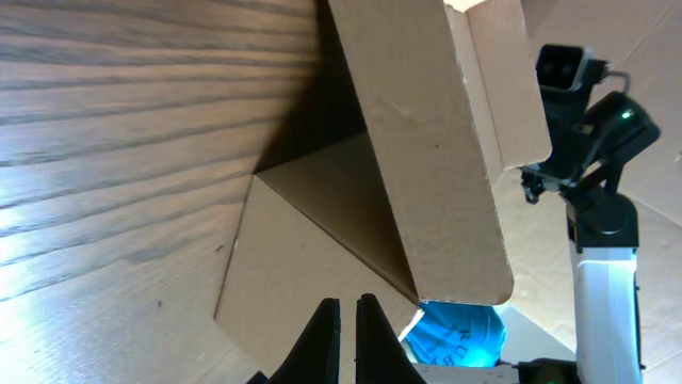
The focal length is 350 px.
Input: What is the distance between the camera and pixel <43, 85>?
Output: 0.078 m
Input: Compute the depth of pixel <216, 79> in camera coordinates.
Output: 0.118 m
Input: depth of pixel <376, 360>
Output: 0.062 m
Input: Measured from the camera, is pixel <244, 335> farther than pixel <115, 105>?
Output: yes
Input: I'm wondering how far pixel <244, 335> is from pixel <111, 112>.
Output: 0.171 m
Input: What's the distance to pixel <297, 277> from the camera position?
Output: 0.173 m
